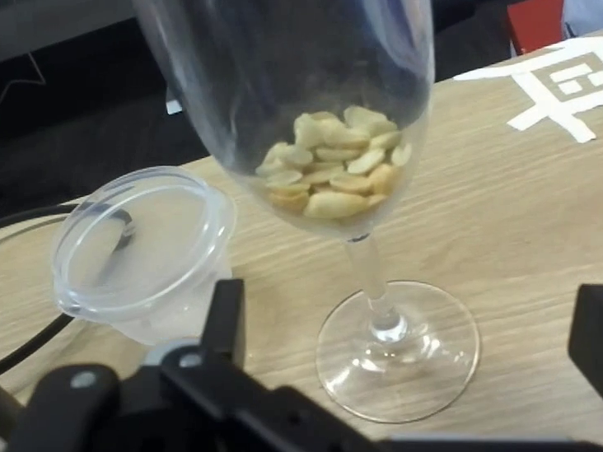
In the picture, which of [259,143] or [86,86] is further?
[86,86]

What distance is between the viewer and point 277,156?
6.71 inches

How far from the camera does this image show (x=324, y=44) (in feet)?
0.491

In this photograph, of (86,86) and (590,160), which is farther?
(86,86)

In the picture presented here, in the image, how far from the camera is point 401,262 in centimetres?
33.1

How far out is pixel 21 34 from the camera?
2.846 meters

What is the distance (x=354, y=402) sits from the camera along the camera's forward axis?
11.02 inches

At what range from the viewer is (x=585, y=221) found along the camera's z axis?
31.5cm

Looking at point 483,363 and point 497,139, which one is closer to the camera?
point 483,363

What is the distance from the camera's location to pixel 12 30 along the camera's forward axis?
2.828 metres

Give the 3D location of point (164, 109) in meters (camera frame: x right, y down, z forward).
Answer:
(-0.553, -0.472, 2.443)

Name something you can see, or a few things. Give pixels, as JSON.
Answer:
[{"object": "black cable", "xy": [33, 343]}, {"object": "small clear tub", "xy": [144, 250]}, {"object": "wine glass", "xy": [309, 69]}]

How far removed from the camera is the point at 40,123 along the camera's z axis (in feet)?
8.643

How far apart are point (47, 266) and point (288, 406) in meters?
0.373

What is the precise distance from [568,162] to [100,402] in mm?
315

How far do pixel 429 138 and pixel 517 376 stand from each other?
17.8cm

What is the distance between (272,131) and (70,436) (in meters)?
0.097

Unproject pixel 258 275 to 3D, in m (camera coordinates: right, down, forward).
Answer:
(-0.025, 0.029, 0.354)
